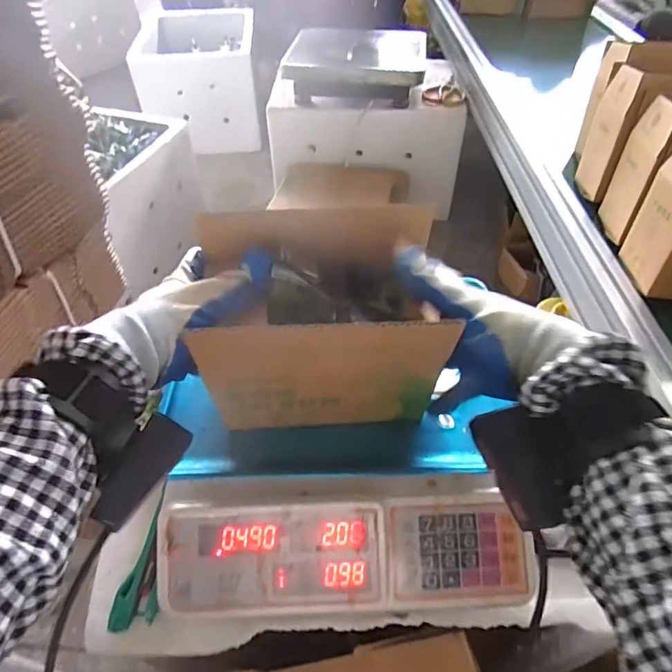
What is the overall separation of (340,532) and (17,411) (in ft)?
0.898

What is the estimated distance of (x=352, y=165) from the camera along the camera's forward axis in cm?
127.1

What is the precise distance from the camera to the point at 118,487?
28.1 centimetres

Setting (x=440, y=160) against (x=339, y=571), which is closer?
(x=339, y=571)

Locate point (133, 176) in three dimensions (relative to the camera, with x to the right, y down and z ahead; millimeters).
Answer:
(-423, -332, 1001)

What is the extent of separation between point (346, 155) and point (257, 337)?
1.067m

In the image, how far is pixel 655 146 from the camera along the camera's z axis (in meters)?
0.596

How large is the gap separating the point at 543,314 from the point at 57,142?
0.503 metres

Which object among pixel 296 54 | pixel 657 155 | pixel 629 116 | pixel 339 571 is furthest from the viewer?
pixel 296 54

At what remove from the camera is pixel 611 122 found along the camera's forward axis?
2.276 feet

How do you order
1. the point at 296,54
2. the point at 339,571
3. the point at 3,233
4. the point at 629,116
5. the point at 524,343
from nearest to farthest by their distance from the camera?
1. the point at 524,343
2. the point at 339,571
3. the point at 3,233
4. the point at 629,116
5. the point at 296,54

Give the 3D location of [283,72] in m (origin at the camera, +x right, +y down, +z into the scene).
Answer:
(-0.131, -0.662, 1.206)

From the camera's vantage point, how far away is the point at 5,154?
44.9 cm

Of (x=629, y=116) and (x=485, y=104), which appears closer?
(x=629, y=116)

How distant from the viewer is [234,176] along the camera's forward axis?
168.2cm

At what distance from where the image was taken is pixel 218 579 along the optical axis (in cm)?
40.8

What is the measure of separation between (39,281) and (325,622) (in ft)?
1.527

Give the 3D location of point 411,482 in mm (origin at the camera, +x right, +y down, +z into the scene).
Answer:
(68, 133, 436)

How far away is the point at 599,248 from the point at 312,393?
0.528 meters

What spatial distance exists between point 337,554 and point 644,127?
2.130 feet

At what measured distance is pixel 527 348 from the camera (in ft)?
0.982

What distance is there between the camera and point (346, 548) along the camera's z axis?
41.5 centimetres

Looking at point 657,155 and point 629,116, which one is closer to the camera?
point 657,155
